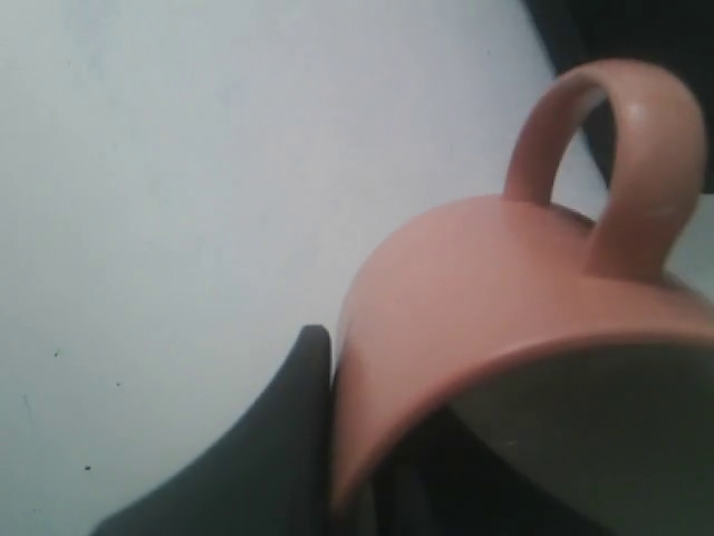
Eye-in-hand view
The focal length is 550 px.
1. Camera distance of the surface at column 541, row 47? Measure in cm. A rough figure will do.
23 cm
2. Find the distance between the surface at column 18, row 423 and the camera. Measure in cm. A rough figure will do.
21 cm
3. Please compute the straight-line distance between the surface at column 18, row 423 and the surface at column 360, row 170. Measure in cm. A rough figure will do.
16 cm
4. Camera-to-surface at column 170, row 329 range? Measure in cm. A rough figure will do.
21 cm
